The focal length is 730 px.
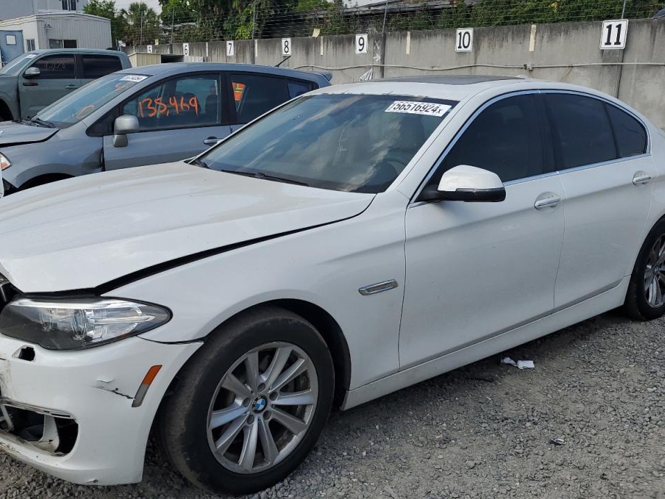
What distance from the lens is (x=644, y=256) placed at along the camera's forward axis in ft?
15.7

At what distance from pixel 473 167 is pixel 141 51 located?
26936 millimetres

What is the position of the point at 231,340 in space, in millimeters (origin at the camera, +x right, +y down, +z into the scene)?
(-376, 338, 2705)

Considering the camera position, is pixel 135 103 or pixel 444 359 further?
pixel 135 103

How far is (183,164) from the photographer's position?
427 cm

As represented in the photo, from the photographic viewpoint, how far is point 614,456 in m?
3.37

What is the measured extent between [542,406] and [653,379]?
2.72ft

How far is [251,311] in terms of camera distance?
2.81 m

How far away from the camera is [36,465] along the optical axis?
8.62 ft

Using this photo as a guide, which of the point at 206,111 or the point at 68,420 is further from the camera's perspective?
the point at 206,111

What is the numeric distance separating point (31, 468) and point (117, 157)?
3.62 metres

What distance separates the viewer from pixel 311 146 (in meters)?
3.91

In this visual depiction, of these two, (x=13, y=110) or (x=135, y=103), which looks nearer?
(x=135, y=103)

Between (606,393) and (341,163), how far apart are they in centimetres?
194

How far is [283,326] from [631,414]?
2050mm

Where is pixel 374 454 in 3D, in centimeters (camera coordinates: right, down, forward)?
(19, 94, 332)

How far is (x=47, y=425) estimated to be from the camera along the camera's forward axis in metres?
2.61

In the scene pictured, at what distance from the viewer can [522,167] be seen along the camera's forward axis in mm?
3978

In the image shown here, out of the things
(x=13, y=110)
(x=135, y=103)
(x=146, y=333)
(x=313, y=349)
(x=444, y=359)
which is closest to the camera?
(x=146, y=333)

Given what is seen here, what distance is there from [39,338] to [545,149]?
2876 mm

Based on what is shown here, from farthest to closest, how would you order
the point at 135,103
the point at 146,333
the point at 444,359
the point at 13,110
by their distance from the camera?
the point at 13,110, the point at 135,103, the point at 444,359, the point at 146,333

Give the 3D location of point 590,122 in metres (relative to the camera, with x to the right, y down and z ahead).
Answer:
(1.57, -0.77, 4.50)

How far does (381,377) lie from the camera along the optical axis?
3334 mm
